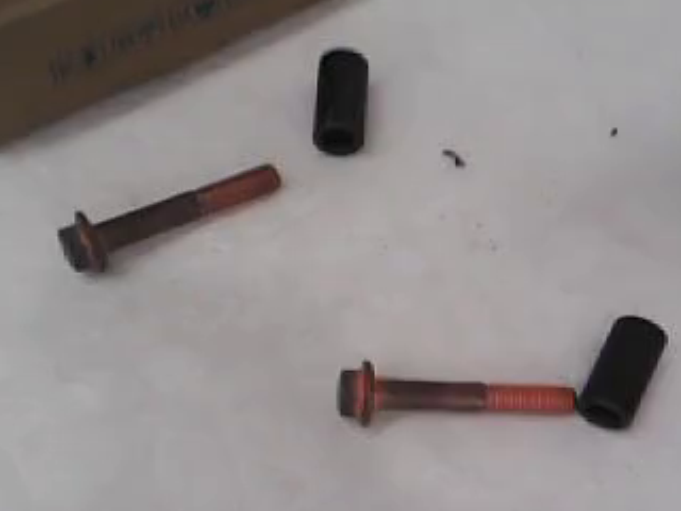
Input: How long is the separate sleeve please?
Output: approximately 3.8 centimetres
Input: Teleop here, how wide is the separate sleeve so I can set the jaws?
Output: approximately 1.8 centimetres
Input: the depth at the loose bolt?
Output: approximately 31.6 centimetres
